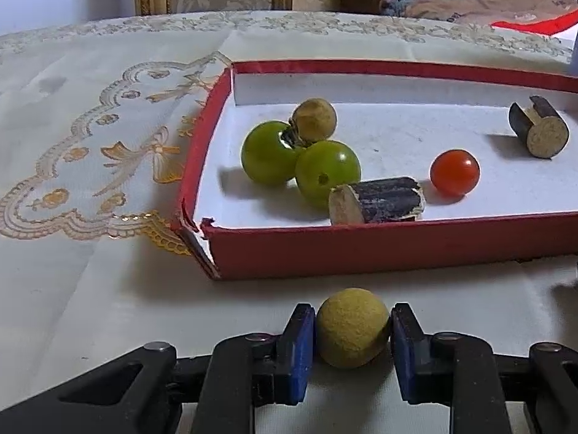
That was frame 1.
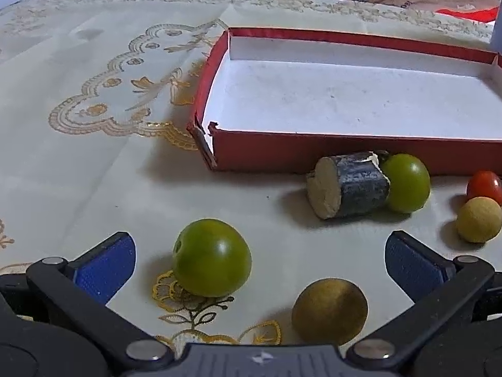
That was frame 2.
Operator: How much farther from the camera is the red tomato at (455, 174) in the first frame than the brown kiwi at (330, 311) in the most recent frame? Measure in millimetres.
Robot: 106mm
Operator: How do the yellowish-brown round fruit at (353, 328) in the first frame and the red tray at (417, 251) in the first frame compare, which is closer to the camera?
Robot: the yellowish-brown round fruit
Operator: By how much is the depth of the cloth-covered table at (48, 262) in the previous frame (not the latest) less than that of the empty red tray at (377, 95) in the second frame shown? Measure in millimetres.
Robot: 158mm
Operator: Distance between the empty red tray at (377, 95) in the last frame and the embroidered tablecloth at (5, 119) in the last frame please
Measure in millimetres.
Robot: roughly 331mm
